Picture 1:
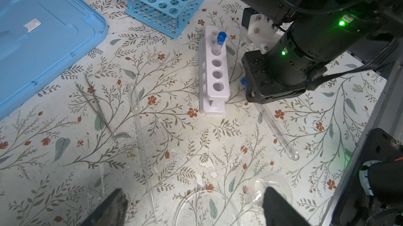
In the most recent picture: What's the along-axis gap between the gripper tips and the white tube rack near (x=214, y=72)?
Approximately 21.7 cm.

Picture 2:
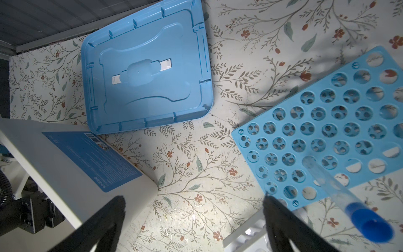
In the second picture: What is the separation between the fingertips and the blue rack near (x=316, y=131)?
Approximately 19.2 cm.

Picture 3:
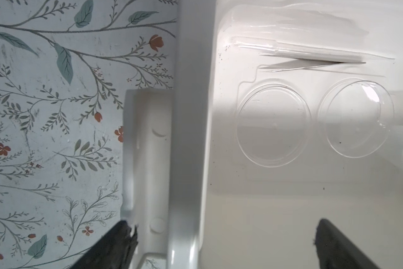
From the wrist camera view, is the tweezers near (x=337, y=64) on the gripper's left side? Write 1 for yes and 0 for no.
0

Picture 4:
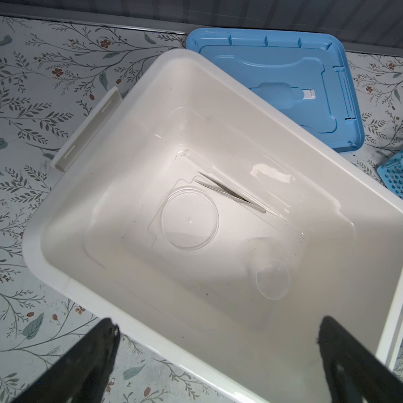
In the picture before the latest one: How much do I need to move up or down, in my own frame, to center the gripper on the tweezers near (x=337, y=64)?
2.6 cm up.

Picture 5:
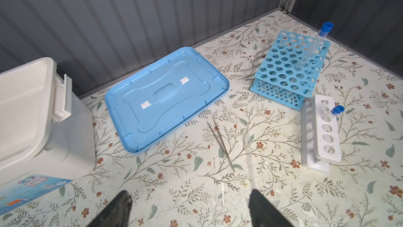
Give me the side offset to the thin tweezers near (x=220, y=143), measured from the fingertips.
8.2 cm to the right.

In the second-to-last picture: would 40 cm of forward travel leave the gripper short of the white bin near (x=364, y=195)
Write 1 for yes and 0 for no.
0

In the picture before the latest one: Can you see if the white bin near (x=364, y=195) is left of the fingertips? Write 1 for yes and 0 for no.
0

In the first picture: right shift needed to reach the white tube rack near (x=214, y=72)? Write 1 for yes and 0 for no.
1

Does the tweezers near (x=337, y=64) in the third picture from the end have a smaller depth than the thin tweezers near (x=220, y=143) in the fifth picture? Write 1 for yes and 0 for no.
1

